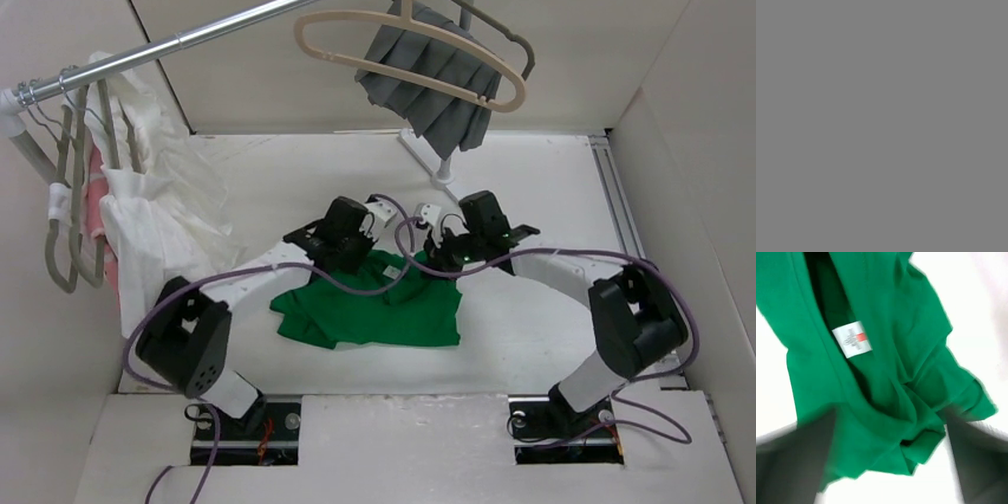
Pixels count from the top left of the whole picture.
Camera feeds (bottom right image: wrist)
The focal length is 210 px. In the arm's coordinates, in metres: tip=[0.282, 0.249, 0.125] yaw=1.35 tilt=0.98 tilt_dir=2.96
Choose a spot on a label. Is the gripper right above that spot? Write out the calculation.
Label: at (851, 339)
Spot straight below the gripper: (897, 404)
Offset right in the picture ~ -0.038 m
Offset up in the picture ~ 0.061 m
Picture right, in the arm's axes = (cos(yaw), sin(yaw)) = (cos(1.35), sin(1.35)) = (0.219, 0.976)
Picture up, in the arm's axes = (-sin(yaw), cos(yaw)) = (-0.976, 0.219)
Move = offset right * picture right + offset up * picture up = -0.038 * (0.219, 0.976) + 0.061 * (-0.976, 0.219) = (-0.068, -0.024) m
Goal = tip + move = (0.282, 0.249) + (-0.068, -0.024) = (0.214, 0.225) m
Length of the move = sqrt((-0.068)**2 + (-0.024)**2) = 0.072 m
Lined up (within 0.02 m)? 0.072 >= 0.02, so no
